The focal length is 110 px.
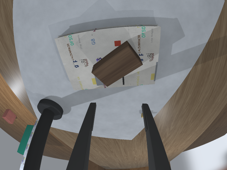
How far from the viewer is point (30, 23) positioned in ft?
0.528

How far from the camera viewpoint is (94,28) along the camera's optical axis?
181 millimetres

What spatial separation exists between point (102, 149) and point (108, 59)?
0.602m

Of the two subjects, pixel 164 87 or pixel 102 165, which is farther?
pixel 102 165

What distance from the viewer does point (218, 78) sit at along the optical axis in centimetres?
25.0

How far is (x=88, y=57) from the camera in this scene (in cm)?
20.4

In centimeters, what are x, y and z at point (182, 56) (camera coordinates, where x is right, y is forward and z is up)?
(15.2, 21.3, 6.3)

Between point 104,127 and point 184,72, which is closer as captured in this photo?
point 184,72

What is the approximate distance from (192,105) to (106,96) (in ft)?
0.988

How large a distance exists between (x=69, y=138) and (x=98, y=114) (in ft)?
0.967

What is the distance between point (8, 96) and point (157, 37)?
81.11 inches

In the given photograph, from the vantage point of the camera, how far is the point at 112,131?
425 millimetres

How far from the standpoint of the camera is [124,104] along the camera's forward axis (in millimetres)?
313

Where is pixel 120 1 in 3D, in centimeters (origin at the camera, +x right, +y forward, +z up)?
(1.2, 15.0, 13.6)

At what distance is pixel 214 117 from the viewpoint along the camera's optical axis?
0.415 metres

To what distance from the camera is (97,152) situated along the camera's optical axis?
2.118ft
